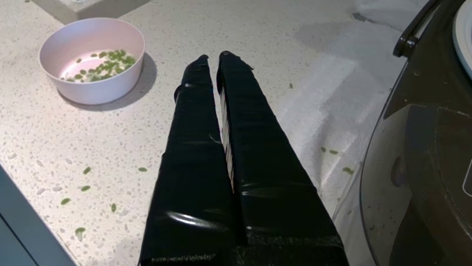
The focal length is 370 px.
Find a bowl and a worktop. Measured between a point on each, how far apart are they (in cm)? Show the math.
Bowl: at (93, 58), depth ≈ 47.2 cm
Worktop: at (8, 47), depth ≈ 49.6 cm
Gap in the image plane ≈ 12.0 cm
Depth gap = 49.6 - 47.2 = 2.4 cm
Total distance = √(gap in the image plane² + depth gap²) = √(12.0² + 2.4²) = 12.2 cm
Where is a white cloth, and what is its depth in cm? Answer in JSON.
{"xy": [390, 1], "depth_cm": 50.8}
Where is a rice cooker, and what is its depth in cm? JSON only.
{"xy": [468, 176], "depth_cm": 13.1}
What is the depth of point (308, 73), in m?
0.451
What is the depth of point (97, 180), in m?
0.350
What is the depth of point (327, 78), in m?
0.443
